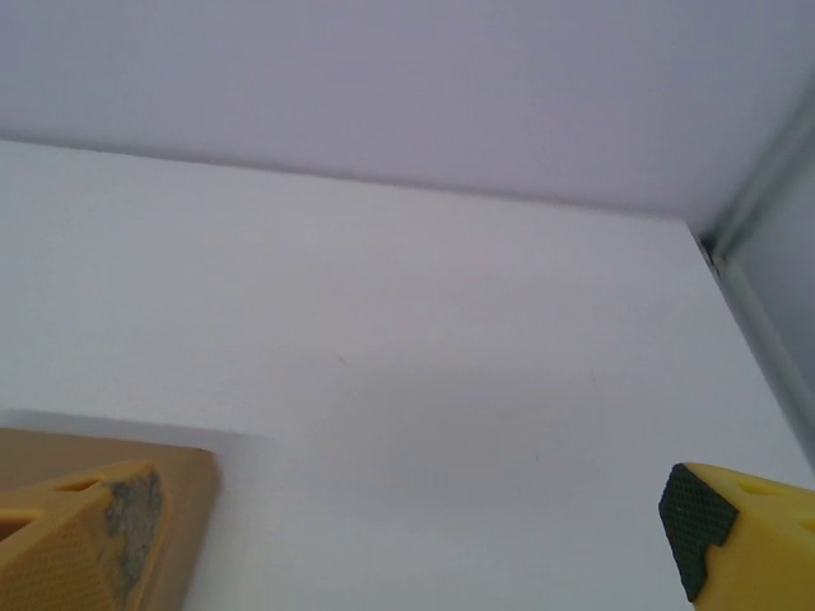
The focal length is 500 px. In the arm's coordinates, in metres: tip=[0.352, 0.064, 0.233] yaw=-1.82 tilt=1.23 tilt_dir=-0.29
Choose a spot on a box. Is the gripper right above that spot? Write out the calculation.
Box: pixel (189, 522)
Spot straight below the gripper: below the picture
Offset right in the picture ~ -0.112 m
Offset up in the picture ~ 0.072 m
Picture right, in the arm's axes = (cos(yaw), sin(yaw)) = (cos(-1.82), sin(-1.82)) = (-0.247, -0.969)
Picture up, in the arm's axes = (-sin(yaw), cos(yaw)) = (0.969, -0.247)
Move = offset right * picture right + offset up * picture up = -0.112 * (-0.247, -0.969) + 0.072 * (0.969, -0.247) = (0.097, 0.091) m
Target = tip + move = (0.352, 0.064) + (0.097, 0.091) = (0.449, 0.155) m
Length of the move = sqrt(0.097**2 + 0.091**2) = 0.133 m
Lined up (within 0.02 m)? 0.133 >= 0.02, so no
